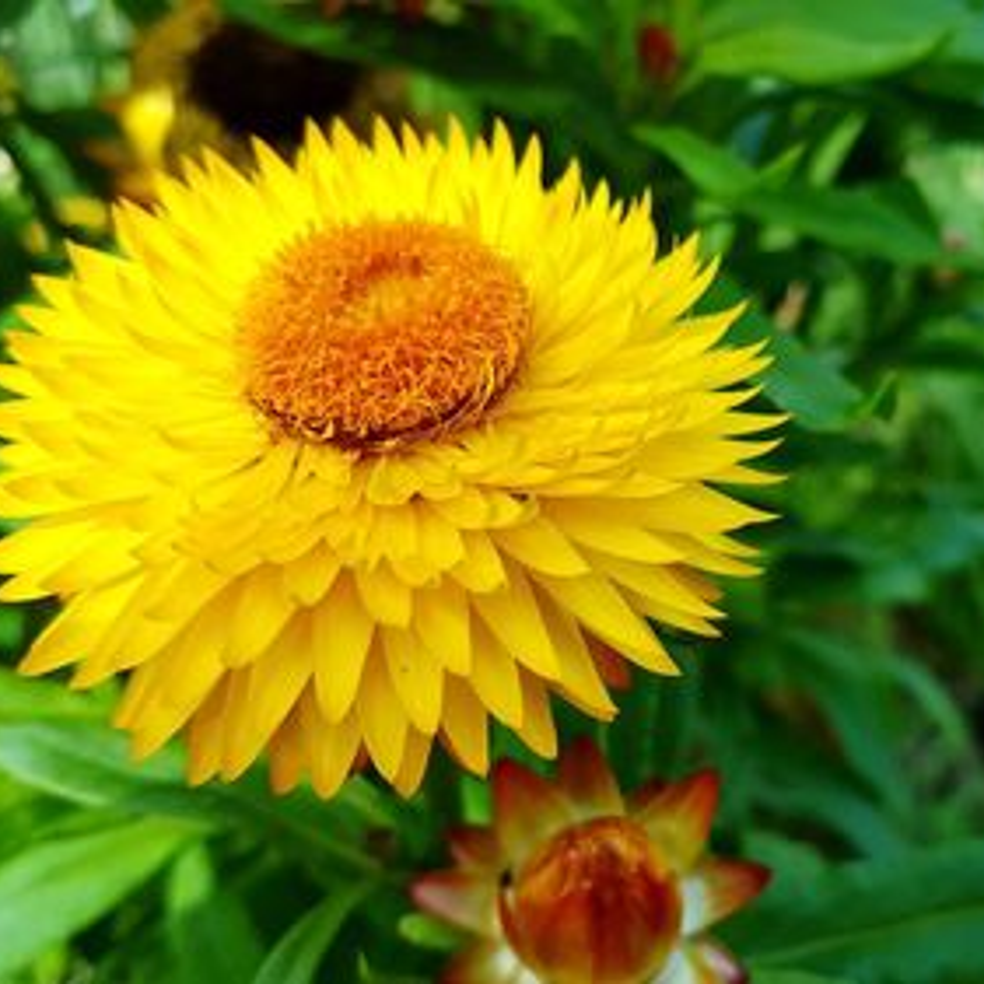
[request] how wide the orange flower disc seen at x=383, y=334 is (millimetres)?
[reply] Close to 22 mm.
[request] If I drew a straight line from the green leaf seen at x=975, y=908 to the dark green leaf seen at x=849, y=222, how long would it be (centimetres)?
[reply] Just about 6.4 cm.
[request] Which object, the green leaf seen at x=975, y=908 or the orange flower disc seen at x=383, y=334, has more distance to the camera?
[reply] The green leaf lies farther out.
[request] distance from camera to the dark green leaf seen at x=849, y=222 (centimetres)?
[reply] It's about 22.2 cm away.
